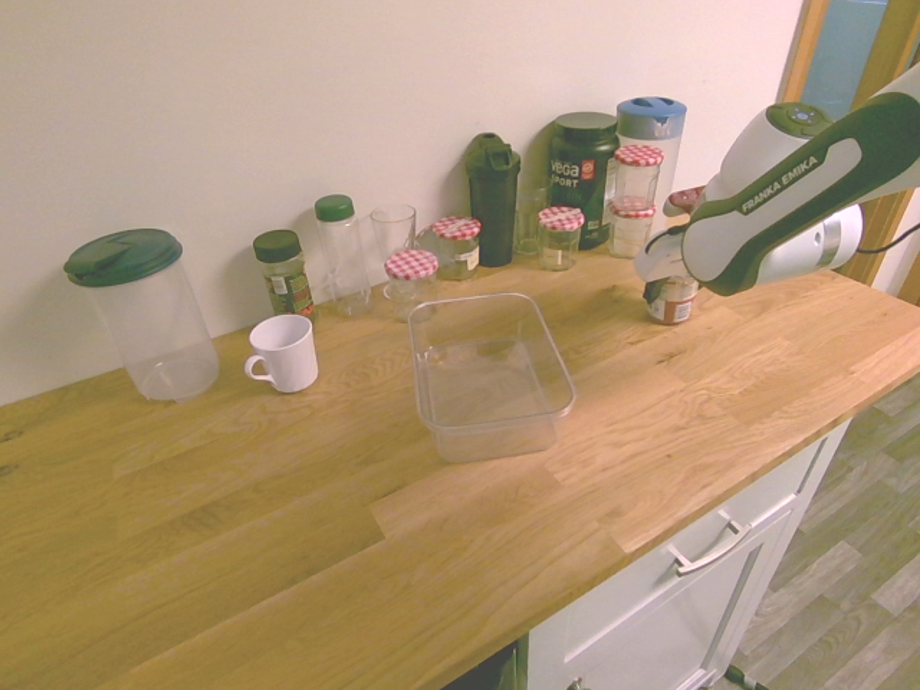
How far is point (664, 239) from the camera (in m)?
0.704
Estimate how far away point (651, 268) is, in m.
0.734
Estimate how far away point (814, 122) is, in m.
0.556
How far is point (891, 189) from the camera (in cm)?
42.2
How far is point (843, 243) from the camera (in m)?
0.558
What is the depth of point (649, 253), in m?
0.727
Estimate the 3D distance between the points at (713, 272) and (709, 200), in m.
0.154
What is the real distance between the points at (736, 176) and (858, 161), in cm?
20.9
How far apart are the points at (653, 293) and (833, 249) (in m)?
0.287
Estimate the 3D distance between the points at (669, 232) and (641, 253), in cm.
5.7
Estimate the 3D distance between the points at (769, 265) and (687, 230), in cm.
8.7
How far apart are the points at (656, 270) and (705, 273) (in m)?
0.171
